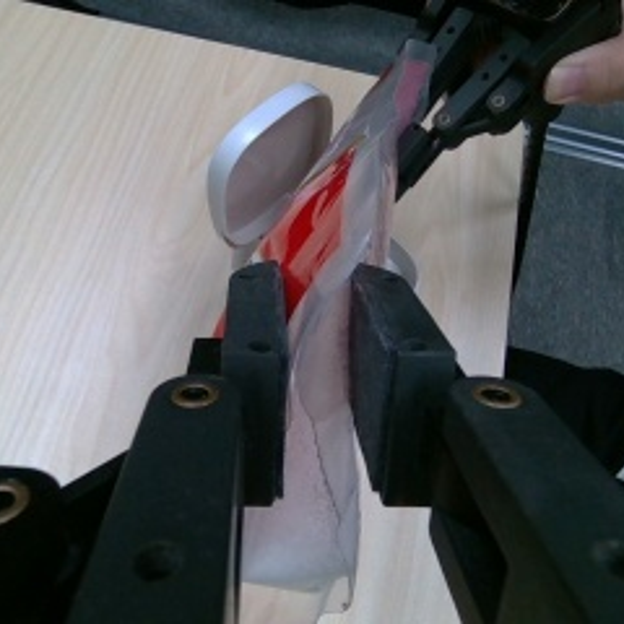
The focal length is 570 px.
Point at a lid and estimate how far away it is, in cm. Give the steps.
Pixel: (271, 162)
Edge pixels: (214, 228), (312, 87)
Size in the image = √((312 − 214)² + (228 − 87)²) = 172 px
True size ≈ 7.5 cm
Distance from the camera = focal length × true size / size in the image = 570 × 7.5 / 172 = 24.9 cm
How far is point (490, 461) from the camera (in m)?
0.06
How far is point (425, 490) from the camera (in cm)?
8.9
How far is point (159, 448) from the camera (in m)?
0.07
